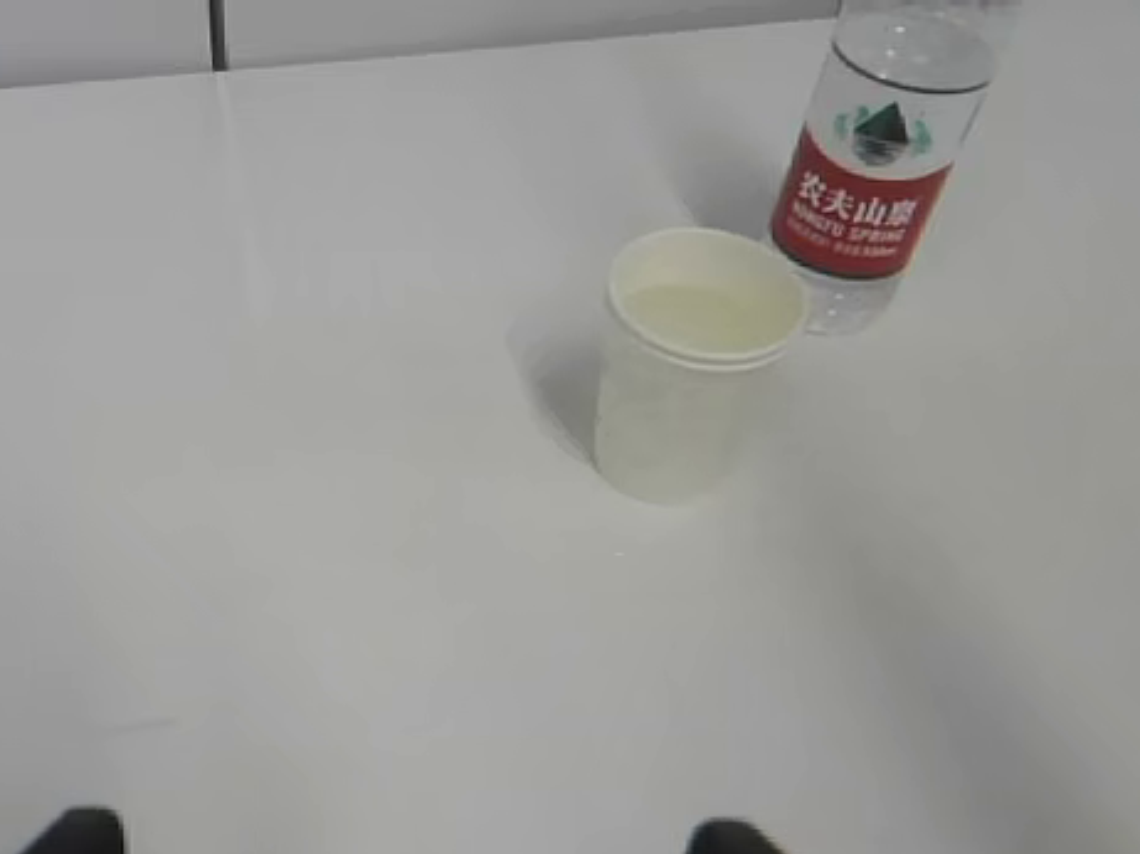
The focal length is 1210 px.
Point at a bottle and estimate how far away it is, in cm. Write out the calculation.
Position in the image: (911, 67)
Opposite edges: (803, 128), (946, 176)
Size in pixels = √((946 - 803)² + (176 - 128)²) = 151 px
True size ≈ 6.0 cm
Depth = focal length × true size / size in pixels = 1210 × 6.0 / 151 = 48.1 cm
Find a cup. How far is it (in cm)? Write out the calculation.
Position in the image: (706, 307)
Opposite edges: (690, 498), (713, 230)
Size in pixels = √((713 - 690)² + (498 - 230)²) = 269 px
True size ≈ 10.0 cm
Depth = focal length × true size / size in pixels = 1210 × 10.0 / 269 = 45.0 cm
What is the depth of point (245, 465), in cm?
48.2
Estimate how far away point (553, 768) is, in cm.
39.7
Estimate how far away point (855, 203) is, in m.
0.50
